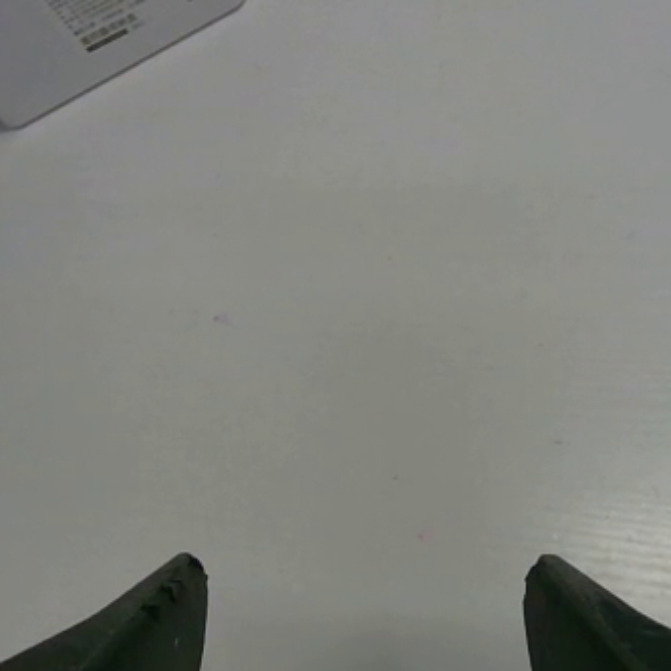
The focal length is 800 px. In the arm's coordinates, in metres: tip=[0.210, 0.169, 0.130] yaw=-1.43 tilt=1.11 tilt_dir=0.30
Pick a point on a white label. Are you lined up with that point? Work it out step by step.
White label: at (97, 1)
Spot straight below the gripper: (489, 611)
Gap right in the image ≈ -0.154 m
Gap up in the image ≈ 0.265 m
Image right, in the arm's axes = (cos(yaw), sin(yaw)) = (cos(-1.43), sin(-1.43)) = (0.140, -0.990)
Image up, in the arm's axes = (-sin(yaw), cos(yaw)) = (0.990, 0.140)
Move = gap right × image right + gap up × image up = -0.154 × (0.140, -0.990) + 0.265 × (0.990, 0.140) = (0.241, 0.190) m
Goal = tip + move = (0.210, 0.169) + (0.241, 0.190) = (0.451, 0.359) m
Distance to move = √(0.241² + 0.190²) = 0.307 m
Lined up (within 0.02 m)? 0.307 ≥ 0.02, so no
